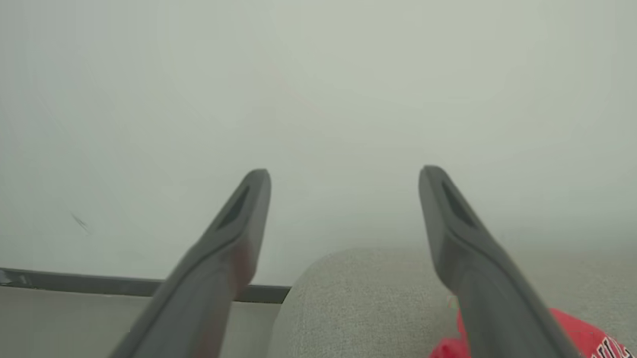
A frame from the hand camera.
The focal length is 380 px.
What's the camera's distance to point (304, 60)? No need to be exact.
0.56 m
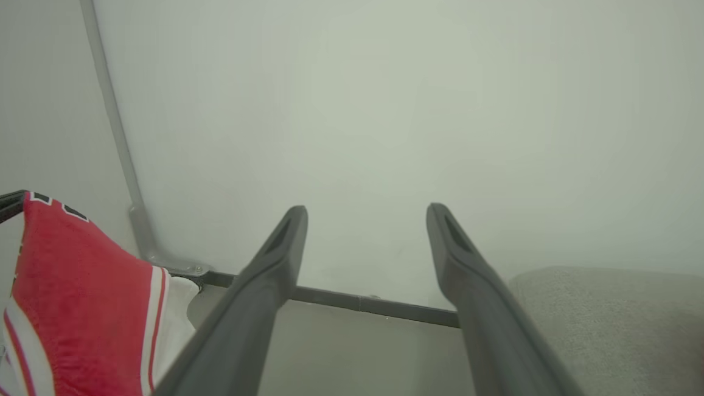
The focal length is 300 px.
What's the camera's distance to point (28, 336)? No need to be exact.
0.17 m
